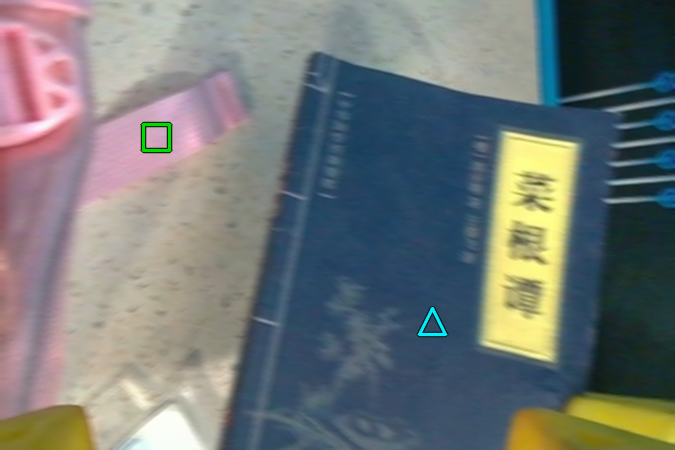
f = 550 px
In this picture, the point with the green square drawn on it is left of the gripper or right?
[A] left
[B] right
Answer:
A
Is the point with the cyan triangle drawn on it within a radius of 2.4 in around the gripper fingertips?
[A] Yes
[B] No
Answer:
B
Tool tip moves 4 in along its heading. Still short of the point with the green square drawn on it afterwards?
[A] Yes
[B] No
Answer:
A
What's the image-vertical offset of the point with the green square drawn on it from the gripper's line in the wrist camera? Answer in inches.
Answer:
Up by 0.2 in
